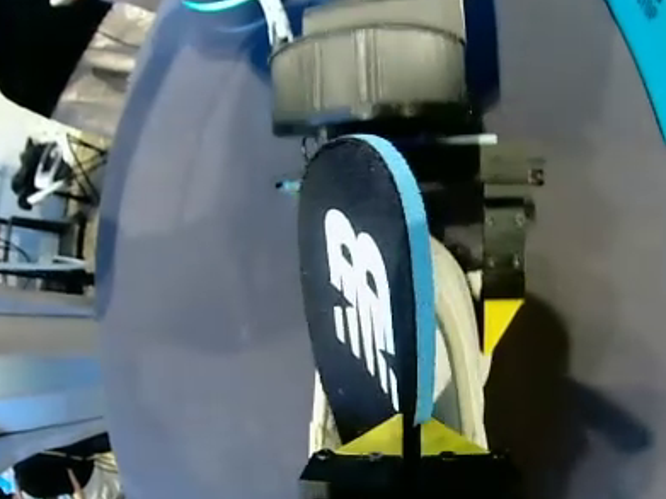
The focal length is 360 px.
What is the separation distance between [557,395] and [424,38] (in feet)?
0.68

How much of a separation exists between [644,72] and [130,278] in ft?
1.77

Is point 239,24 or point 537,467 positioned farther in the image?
point 239,24

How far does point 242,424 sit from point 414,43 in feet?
0.98

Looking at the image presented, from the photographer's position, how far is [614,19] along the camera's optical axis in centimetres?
18.7

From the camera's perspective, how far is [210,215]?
32.6cm

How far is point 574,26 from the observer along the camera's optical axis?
0.663ft

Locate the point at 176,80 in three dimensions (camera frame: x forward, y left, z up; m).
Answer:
(0.411, 0.220, 0.224)

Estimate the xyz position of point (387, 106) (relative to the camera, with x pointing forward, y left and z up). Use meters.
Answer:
(0.087, -0.013, 0.037)

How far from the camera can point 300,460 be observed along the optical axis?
0.814 feet

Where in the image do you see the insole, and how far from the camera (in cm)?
(367, 292), 10.0 cm

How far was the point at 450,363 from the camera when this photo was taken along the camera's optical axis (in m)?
0.14

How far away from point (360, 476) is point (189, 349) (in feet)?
0.94

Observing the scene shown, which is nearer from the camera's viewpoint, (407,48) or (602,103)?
(407,48)

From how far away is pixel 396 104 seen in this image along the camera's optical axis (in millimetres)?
87

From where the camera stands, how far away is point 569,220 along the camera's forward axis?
19.0 centimetres

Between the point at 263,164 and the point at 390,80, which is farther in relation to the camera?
the point at 263,164

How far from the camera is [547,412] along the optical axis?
176 mm
